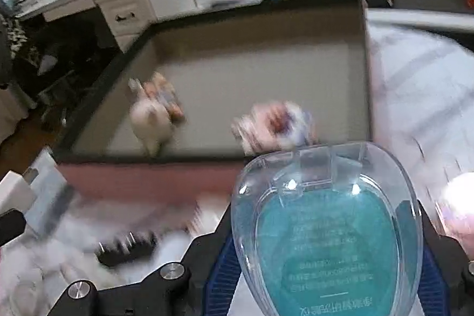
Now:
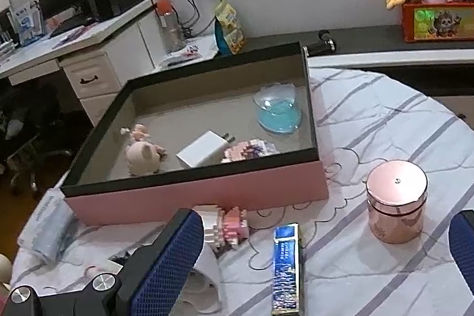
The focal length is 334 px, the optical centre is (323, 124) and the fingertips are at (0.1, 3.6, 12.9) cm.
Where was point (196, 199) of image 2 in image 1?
[206, 182]
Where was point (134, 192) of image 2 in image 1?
[132, 165]
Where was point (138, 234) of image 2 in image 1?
[136, 215]
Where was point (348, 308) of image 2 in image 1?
out of view
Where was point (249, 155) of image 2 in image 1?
[281, 127]
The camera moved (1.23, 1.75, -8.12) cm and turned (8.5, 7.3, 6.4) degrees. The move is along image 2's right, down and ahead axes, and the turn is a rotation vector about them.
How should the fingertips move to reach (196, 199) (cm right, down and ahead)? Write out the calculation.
In image 1: (206, 182)
Lens distortion: significant, but it mostly cancels in the depth
Without the rotation = (206, 182) rotated by (-8.5, -7.3, -6.4) degrees = (160, 256)
Disparity in y = 256 - 199 = 57 px
Pixels from centre = 256 - 124 = 132 px
Depth = (focal length * move down - pixels from centre * move ahead) / disparity = (334 * 1.75 - 132 * (-8.12)) / 57 = (584.5 - (-1071.84)) / 57 = 1656.34 / 57 = 29.1 cm
Right of the camera ≈ -11.9 cm
Down from the camera ≈ 7.0 cm
Offset = (right, down, depth) - fingertips = (-11.9, 7.0, 29.1) - (0.1, 3.6, 12.9) = (-12.0, 3.4, 16.2) cm
Between the fingers? no
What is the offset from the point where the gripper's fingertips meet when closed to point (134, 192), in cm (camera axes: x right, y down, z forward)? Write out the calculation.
In image 1: (132, 165)
Lens distortion: significant, but it mostly cancels in the depth
Without the rotation = (132, 165) rotated by (-8.5, -7.3, -6.4) degrees = (72, 249)
Disparity in x = 72 - 134 = -62 px
Pixels from centre = 72 - 323 = -251 px
Depth = (focal length * move right - pixels from centre * move ahead) / disparity = (334 * 1.23 - (-251) * (-8.12)) / (-62) = (410.82 - 2038.12) / (-62) = -1627.3 / (-62) = 26.2 cm
Right of the camera ≈ -17.1 cm
Down from the camera ≈ 6.2 cm
Offset = (right, down, depth) - fingertips = (-17.1, 6.2, 26.2) - (0.1, 3.6, 12.9) = (-17.2, 2.6, 13.3) cm
Between the fingers? no
